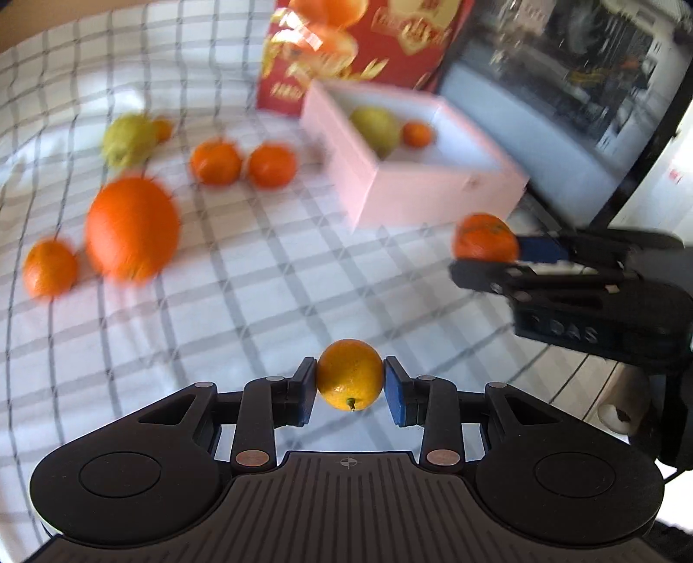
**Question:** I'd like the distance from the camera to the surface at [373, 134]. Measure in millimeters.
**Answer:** 324

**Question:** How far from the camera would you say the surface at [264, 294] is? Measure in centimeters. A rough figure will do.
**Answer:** 22

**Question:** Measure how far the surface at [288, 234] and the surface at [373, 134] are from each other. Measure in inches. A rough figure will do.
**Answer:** 6

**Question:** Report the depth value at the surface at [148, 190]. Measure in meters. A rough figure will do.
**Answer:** 0.17

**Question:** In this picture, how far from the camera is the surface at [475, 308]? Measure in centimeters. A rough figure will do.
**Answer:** 26

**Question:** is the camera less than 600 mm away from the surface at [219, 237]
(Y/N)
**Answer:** Y

